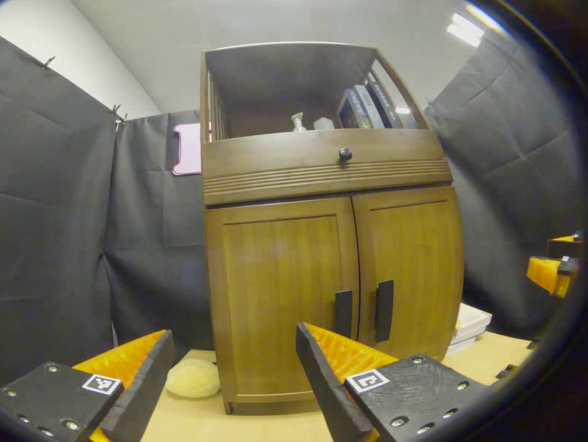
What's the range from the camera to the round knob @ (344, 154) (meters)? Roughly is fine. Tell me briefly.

In this image, the depth of the round knob @ (344, 154) is roughly 0.43m.

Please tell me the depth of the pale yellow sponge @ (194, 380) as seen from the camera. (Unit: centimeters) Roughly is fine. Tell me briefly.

The estimated depth of the pale yellow sponge @ (194, 380) from the camera is 49cm.

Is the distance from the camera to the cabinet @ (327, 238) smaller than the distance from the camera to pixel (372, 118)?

Yep

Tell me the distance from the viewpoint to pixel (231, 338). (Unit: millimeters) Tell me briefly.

Relative to the camera, pixel (231, 338) sits at a depth of 388mm.

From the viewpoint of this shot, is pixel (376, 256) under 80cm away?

Yep

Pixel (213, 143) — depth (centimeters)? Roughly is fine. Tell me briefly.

The camera is separated from pixel (213, 143) by 44cm.

